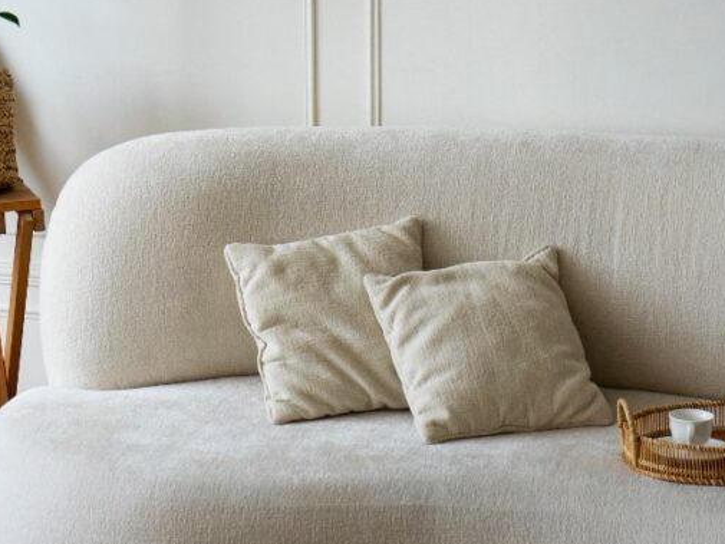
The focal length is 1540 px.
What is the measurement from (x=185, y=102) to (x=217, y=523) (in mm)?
1166

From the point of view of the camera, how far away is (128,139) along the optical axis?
3278mm

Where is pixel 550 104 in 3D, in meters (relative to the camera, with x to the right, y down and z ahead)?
(0.37, -0.33, 3.07)

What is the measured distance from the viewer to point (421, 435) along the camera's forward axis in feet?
8.34

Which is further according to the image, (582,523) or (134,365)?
(134,365)

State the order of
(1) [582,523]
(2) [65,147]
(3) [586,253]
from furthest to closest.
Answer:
(2) [65,147] > (3) [586,253] > (1) [582,523]

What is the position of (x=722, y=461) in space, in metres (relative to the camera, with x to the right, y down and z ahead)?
(0.53, 0.28, 2.33)

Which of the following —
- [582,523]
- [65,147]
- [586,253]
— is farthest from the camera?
[65,147]

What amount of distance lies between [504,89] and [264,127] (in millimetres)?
486

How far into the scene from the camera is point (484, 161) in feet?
9.35

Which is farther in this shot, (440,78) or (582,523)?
(440,78)

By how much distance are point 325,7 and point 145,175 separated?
0.55m

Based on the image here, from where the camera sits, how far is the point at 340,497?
2.36m

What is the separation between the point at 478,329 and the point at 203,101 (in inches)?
37.2

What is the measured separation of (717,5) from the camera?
2.93 meters

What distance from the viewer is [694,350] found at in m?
2.75

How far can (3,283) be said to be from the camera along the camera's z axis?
3.38m

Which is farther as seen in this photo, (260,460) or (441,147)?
(441,147)

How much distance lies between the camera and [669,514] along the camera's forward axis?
7.47ft

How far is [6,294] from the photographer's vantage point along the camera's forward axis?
3.39 m

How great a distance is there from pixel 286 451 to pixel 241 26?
3.50 ft

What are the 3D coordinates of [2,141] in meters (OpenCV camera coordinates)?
(-0.70, -0.25, 2.95)

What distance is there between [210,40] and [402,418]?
39.0 inches
